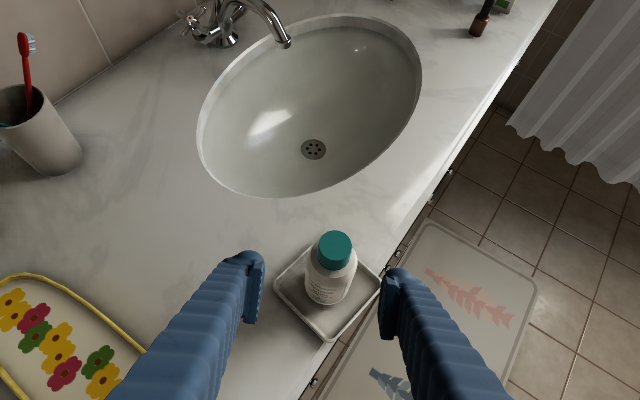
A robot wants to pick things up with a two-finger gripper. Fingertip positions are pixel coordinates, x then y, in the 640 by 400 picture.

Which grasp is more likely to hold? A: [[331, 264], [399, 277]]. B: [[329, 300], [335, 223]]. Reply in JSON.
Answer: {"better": "B", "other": "finger_hits_object"}

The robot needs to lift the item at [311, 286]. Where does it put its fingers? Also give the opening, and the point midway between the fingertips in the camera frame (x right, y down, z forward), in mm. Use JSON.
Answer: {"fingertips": [[298, 253], [364, 270]], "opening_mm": 70, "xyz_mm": [12, 64, 399]}

